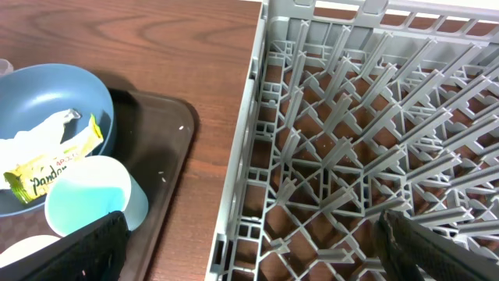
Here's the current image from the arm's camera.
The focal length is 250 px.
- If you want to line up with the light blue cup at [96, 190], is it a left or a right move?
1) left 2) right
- 1)
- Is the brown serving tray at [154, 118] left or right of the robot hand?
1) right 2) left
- 2)
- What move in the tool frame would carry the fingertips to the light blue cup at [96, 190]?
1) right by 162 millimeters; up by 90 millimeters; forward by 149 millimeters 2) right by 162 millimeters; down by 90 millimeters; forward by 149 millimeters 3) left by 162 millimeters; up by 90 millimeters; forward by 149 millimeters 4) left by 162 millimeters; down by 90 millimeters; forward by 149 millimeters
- 4)
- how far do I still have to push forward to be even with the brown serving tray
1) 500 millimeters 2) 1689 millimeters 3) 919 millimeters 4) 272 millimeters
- 4)
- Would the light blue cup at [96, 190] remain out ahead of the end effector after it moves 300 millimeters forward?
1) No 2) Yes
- 1)
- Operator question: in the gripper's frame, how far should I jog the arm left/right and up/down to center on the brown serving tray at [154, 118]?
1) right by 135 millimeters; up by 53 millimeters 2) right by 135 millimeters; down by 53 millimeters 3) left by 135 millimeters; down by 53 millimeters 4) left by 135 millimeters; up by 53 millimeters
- 3)
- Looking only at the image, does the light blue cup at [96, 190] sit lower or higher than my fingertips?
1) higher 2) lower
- 1)
